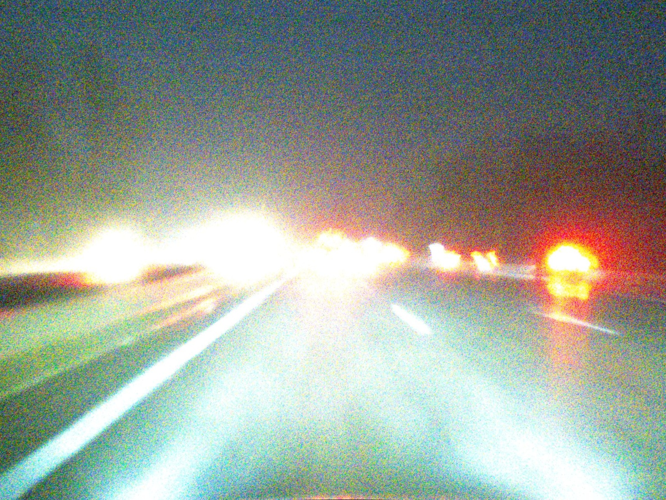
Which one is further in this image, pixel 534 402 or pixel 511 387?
pixel 511 387

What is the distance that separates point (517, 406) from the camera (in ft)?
21.6

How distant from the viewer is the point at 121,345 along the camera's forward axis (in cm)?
1028

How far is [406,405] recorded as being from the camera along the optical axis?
678 centimetres

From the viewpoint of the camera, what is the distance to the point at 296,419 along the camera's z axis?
624 cm

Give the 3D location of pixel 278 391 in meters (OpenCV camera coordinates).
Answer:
(-0.60, 1.48, 7.43)

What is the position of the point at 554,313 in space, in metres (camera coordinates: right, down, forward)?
(5.53, 1.52, 16.71)

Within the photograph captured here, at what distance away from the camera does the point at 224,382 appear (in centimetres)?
792

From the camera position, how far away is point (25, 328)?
7.51 m

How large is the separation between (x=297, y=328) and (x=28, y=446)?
298 inches

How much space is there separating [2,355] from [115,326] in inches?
147

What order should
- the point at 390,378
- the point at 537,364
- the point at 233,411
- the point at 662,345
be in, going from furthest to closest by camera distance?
the point at 662,345 > the point at 537,364 > the point at 390,378 > the point at 233,411

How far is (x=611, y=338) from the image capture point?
12184 mm

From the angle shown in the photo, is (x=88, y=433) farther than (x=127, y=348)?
No

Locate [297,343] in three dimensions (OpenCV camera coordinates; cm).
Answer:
(-56, 143, 1080)

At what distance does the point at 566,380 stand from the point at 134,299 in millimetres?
7351

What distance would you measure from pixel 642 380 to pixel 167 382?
5719 mm

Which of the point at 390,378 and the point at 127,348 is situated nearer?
the point at 390,378

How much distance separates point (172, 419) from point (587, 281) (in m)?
37.3

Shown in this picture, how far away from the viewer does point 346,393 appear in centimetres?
728

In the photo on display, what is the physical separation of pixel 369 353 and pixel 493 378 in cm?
238

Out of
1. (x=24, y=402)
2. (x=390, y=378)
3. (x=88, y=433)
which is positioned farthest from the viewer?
(x=390, y=378)

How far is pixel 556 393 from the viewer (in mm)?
7421
